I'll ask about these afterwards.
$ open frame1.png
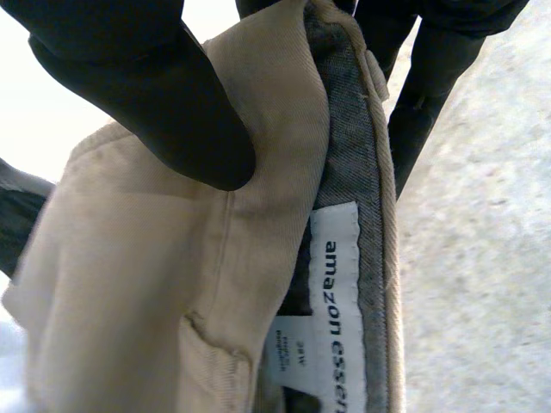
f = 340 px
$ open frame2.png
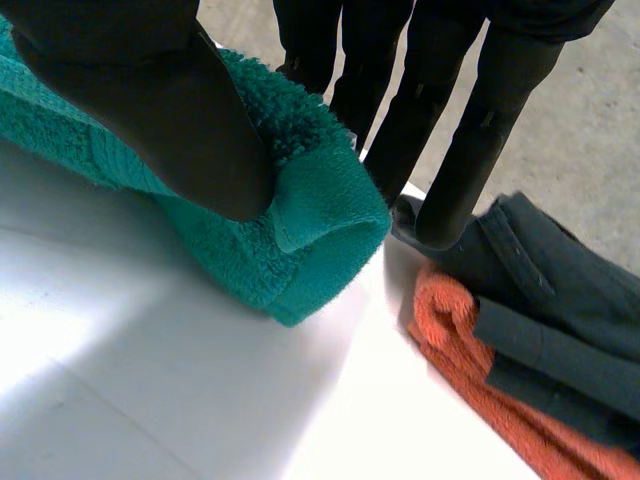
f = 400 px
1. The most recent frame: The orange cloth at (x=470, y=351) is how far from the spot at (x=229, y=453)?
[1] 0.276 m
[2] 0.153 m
2
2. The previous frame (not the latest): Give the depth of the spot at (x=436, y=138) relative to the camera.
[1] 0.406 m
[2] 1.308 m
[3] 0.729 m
3
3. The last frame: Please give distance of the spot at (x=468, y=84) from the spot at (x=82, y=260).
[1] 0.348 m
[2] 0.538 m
2
